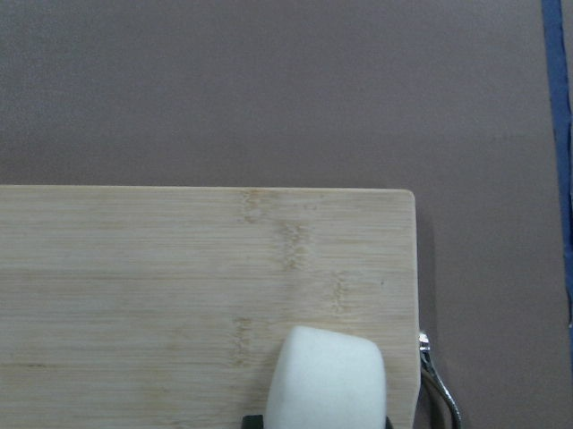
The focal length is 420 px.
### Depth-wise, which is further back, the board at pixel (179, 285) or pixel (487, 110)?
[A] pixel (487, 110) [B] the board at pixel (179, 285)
A

